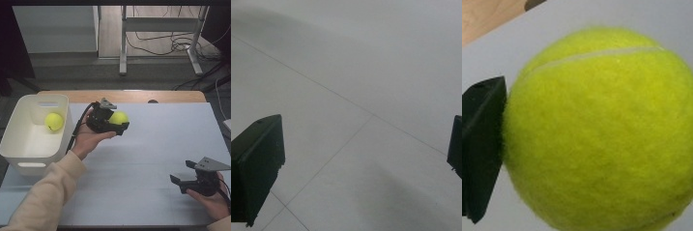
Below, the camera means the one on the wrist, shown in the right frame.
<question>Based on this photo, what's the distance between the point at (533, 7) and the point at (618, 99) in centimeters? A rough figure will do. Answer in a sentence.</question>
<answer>It comes to 36 centimeters.</answer>
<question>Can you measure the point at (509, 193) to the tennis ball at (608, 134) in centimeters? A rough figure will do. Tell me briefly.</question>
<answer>19 centimeters or so.</answer>
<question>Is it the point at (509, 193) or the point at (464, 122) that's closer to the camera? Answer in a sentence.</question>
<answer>The nearer one is the point at (464, 122).</answer>
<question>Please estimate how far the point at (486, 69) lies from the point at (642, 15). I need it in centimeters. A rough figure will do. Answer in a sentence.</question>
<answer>The distance is about 19 centimeters.</answer>
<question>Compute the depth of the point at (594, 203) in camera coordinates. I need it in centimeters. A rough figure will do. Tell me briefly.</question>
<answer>6 centimeters from the camera.</answer>
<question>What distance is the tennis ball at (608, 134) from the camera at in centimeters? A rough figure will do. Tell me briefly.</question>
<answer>Roughly 6 centimeters.</answer>
